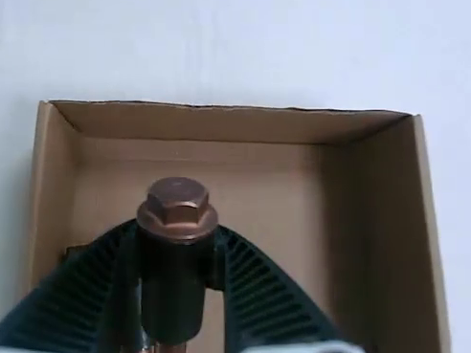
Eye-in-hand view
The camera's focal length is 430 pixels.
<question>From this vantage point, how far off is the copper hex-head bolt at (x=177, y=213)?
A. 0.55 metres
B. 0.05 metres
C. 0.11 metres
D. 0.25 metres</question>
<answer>C</answer>
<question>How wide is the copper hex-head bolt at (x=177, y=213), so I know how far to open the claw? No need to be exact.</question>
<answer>0.02 metres.</answer>
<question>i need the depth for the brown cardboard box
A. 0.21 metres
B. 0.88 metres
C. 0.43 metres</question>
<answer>A</answer>
